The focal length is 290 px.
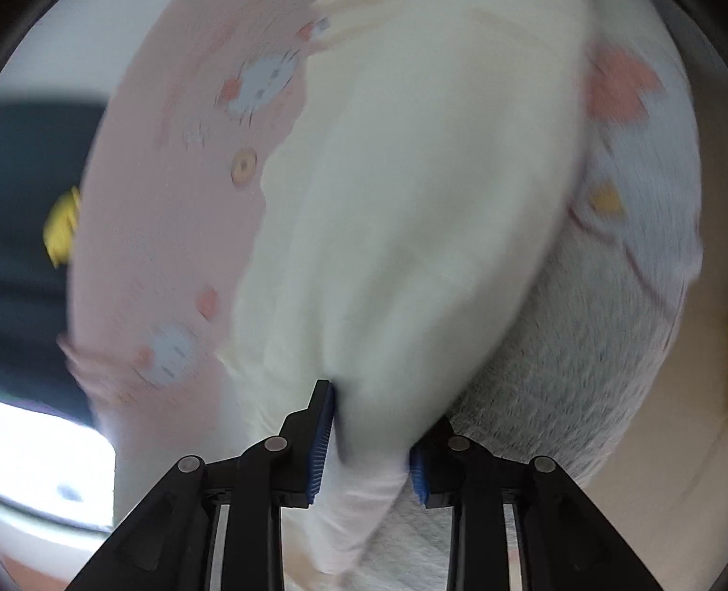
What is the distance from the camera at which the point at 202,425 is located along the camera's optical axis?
44.8cm

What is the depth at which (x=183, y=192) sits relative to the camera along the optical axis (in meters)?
0.43

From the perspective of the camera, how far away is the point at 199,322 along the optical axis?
0.48m

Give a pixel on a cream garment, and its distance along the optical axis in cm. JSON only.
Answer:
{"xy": [417, 201], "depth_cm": 10.4}

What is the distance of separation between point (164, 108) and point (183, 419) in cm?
59.8

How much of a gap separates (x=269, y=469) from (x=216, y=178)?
0.51 meters

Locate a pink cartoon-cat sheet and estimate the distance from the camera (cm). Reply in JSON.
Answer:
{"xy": [170, 201], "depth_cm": 42.6}

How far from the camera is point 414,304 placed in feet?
0.32

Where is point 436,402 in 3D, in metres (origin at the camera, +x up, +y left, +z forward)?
(-0.035, -0.024, 0.090)

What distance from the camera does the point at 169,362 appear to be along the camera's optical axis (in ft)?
1.56

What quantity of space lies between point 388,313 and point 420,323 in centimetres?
1.6

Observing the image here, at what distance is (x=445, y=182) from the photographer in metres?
0.10

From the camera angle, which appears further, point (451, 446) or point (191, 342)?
point (191, 342)

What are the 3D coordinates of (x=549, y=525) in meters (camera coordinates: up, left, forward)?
(-0.050, -0.041, 0.039)

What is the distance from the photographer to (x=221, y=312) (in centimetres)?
47.8

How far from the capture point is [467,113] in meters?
0.09

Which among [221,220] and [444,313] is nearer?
[444,313]

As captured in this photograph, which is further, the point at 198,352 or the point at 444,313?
the point at 198,352

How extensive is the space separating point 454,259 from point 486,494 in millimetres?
70
